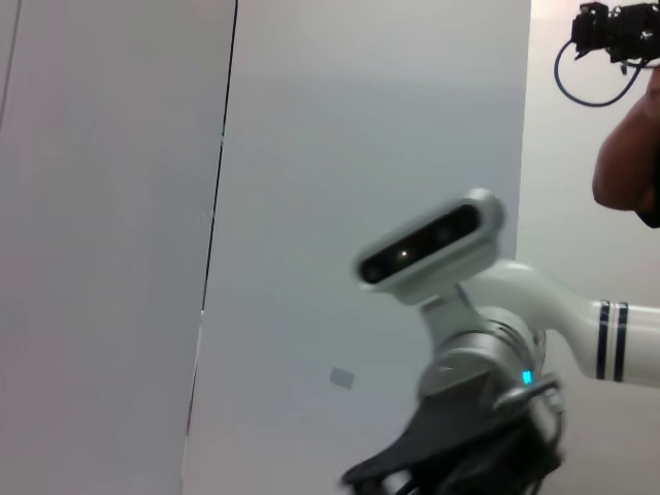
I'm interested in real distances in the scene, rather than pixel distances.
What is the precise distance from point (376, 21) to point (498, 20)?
165mm

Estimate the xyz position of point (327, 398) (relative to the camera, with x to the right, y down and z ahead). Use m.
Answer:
(0.005, 0.189, 0.802)

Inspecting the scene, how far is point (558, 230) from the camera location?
81.46 inches

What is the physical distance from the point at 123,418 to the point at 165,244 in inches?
7.89

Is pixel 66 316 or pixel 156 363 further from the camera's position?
pixel 156 363

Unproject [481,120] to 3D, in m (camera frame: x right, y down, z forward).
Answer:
(0.206, -0.170, 0.825)

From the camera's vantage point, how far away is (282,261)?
84.2 cm

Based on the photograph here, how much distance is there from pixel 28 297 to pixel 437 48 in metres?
0.610

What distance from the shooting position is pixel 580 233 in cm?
206.3

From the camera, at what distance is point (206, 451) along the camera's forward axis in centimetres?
82.1

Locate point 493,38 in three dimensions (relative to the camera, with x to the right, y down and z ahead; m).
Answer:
(0.228, -0.284, 0.849)

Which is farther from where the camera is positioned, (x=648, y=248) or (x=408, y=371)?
(x=648, y=248)

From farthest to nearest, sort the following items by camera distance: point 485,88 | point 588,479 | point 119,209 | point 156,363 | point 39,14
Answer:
point 588,479 → point 485,88 → point 156,363 → point 119,209 → point 39,14

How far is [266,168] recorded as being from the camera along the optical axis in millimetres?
870

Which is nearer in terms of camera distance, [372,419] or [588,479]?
[372,419]

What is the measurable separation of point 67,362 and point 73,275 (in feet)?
0.259

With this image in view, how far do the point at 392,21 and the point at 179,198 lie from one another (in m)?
0.390

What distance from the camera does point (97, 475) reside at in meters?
0.638

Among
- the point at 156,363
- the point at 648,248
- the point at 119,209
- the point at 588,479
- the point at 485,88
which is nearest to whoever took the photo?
the point at 119,209

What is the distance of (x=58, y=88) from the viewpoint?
0.545 metres

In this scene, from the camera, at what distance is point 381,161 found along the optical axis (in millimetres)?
841

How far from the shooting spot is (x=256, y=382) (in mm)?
823

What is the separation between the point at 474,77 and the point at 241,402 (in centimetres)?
52.8
